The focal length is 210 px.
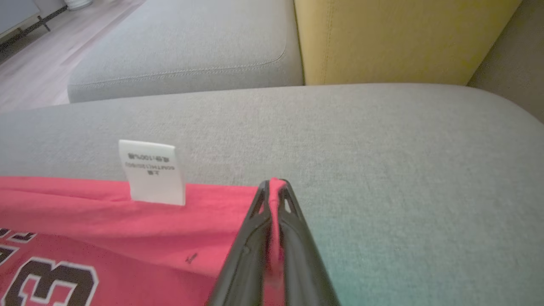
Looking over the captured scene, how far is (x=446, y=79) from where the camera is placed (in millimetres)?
366

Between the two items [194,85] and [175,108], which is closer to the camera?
[175,108]

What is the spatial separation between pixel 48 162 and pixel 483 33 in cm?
62.3

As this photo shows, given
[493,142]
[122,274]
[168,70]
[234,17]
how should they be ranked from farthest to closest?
[234,17]
[168,70]
[493,142]
[122,274]

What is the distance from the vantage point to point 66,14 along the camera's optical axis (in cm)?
225.9

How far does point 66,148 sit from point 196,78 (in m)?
0.263

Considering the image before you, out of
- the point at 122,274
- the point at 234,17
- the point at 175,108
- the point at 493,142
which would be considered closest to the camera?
the point at 122,274

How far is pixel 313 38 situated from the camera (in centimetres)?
37.2

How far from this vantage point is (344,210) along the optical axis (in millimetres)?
169

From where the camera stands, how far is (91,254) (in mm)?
159

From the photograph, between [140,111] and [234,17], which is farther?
[234,17]

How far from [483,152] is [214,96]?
1.066 ft

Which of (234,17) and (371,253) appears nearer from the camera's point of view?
(371,253)

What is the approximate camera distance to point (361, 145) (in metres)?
0.211

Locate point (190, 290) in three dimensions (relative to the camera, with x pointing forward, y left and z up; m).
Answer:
(0.132, 0.052, -0.077)

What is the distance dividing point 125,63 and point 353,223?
0.551m

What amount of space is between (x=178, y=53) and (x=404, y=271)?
52.1 cm

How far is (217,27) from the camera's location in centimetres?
47.4

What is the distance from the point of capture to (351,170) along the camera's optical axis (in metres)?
0.192

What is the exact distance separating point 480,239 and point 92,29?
268.8cm

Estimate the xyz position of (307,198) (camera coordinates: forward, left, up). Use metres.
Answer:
(0.177, -0.029, -0.024)

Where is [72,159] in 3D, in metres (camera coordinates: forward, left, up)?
(0.230, 0.228, 0.012)

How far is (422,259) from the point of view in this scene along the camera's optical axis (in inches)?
5.66
